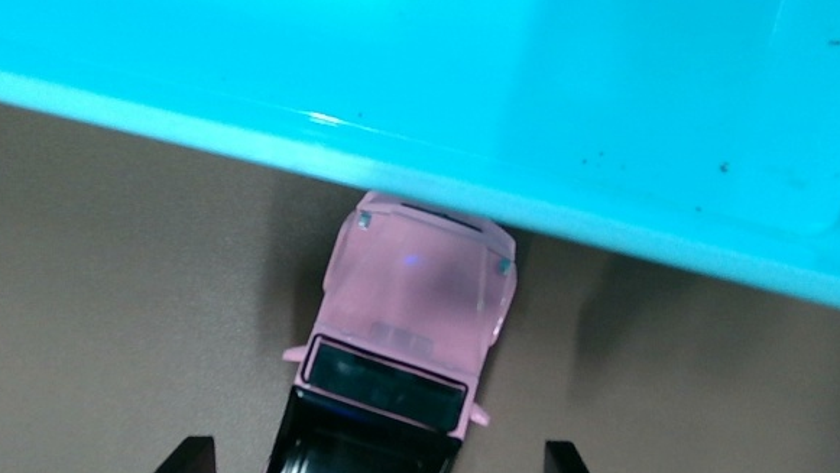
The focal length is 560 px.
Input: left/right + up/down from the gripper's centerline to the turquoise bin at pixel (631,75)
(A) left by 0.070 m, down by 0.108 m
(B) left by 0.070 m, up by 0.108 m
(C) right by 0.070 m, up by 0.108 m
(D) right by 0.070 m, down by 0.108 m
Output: C
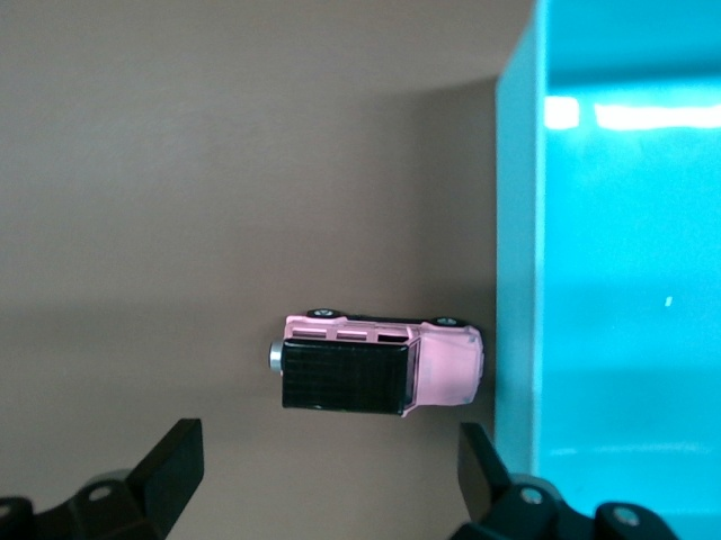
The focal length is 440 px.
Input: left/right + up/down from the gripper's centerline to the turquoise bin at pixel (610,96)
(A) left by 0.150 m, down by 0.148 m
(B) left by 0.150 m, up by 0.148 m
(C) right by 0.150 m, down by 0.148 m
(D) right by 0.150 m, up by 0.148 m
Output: D
